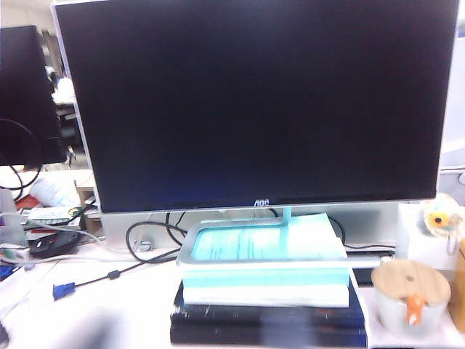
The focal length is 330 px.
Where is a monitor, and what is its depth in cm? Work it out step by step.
Location: (254, 102)
Edge pixels: (78, 106), (445, 106)
Size in the image = 445 - 78 = 367 px
True size: about 52.0 cm
Distance from the camera = focal length * true size / size in the image = 330 * 52.0 / 367 = 46.8 cm
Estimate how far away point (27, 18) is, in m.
4.35
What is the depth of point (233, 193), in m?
0.53
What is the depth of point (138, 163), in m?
0.52
